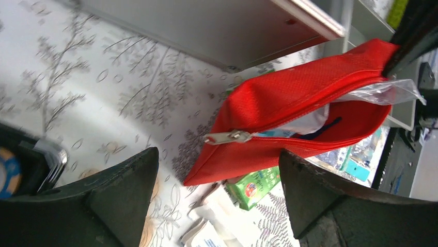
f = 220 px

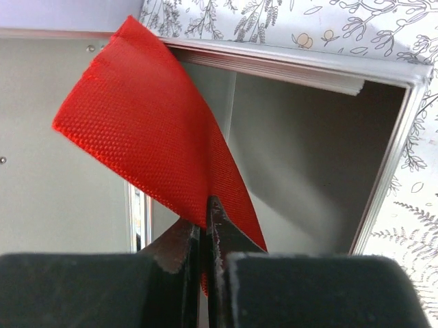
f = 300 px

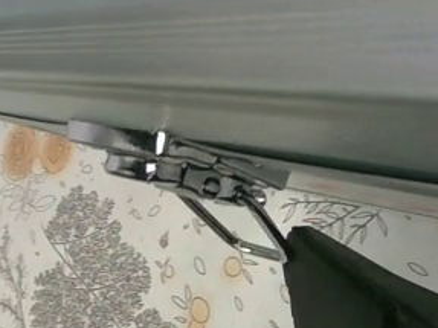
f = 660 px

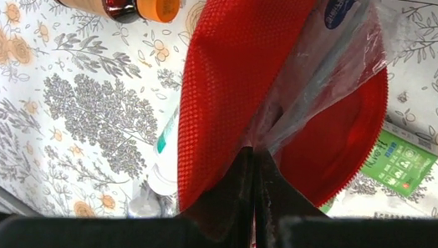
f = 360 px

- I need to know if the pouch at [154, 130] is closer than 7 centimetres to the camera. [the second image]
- no
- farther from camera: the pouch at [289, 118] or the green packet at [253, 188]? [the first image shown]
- the green packet
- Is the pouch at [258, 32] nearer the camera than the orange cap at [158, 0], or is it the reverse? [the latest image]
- the pouch
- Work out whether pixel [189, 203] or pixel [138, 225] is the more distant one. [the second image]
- pixel [138, 225]
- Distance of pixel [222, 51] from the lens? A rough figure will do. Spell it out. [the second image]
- sixteen centimetres
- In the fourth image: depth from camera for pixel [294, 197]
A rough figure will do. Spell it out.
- nine centimetres
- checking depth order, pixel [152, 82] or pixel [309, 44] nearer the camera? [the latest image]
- pixel [309, 44]
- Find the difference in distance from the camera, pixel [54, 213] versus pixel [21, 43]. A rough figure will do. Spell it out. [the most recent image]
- ten centimetres
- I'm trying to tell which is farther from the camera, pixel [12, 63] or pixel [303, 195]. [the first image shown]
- pixel [12, 63]
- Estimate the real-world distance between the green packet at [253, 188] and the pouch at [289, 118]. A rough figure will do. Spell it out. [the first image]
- fourteen centimetres
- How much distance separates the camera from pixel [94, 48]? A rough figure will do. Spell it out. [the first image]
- seventeen centimetres
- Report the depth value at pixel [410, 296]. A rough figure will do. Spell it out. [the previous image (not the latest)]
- ten centimetres
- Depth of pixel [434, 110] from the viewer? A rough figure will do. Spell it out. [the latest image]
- twenty-one centimetres
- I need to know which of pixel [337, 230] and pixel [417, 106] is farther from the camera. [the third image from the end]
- pixel [337, 230]
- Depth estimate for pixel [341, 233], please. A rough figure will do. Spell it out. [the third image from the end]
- twenty-seven centimetres
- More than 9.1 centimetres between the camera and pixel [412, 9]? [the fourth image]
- yes
